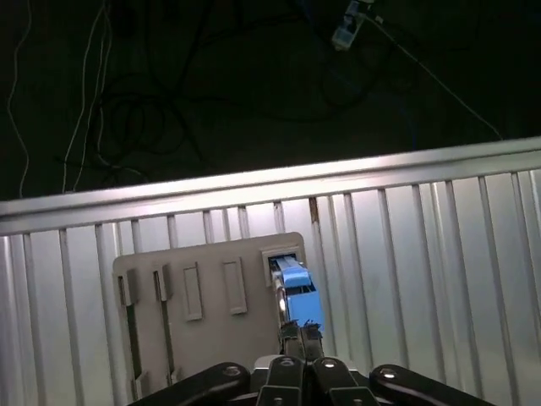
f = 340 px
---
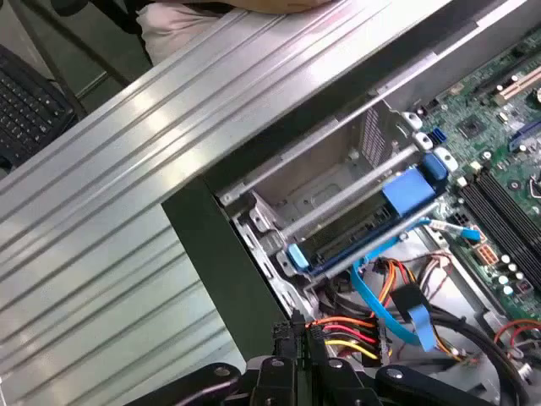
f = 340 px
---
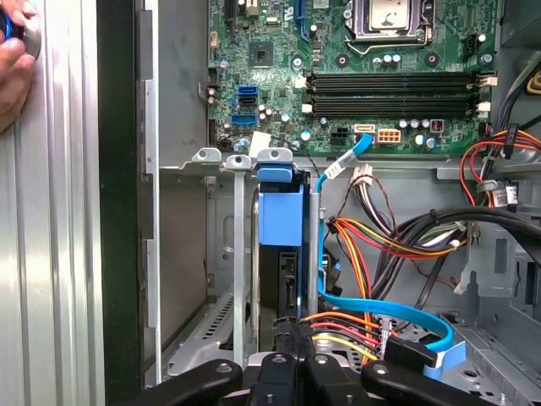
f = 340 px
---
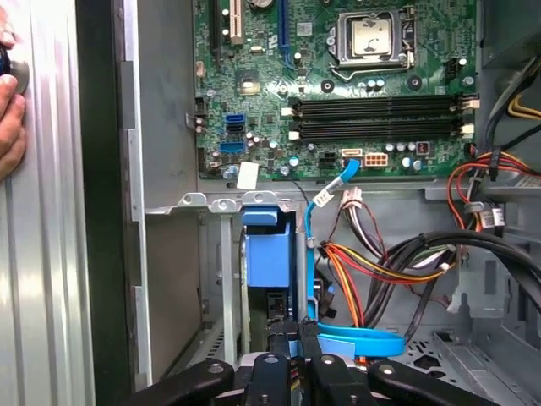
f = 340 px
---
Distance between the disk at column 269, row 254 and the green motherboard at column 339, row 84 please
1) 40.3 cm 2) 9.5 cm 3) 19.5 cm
3) 19.5 cm
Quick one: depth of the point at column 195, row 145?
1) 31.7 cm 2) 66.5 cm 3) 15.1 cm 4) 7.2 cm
1) 31.7 cm
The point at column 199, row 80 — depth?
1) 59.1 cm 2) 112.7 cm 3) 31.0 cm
3) 31.0 cm
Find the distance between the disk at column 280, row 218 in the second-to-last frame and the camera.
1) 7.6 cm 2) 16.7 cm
2) 16.7 cm
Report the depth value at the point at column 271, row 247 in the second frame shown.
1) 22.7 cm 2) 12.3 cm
1) 22.7 cm
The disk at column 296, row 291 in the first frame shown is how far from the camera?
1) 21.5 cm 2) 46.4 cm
1) 21.5 cm
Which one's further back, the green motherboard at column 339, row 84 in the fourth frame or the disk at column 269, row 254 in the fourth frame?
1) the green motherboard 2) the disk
1) the green motherboard
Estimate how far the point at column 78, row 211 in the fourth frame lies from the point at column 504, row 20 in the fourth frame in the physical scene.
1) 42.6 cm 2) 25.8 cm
1) 42.6 cm
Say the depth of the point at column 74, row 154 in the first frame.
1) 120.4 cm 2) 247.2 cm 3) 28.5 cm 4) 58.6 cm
1) 120.4 cm
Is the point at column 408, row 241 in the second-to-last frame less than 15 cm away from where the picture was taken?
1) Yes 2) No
2) No
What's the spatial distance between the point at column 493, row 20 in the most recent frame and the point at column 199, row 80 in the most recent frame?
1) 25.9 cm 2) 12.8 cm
1) 25.9 cm
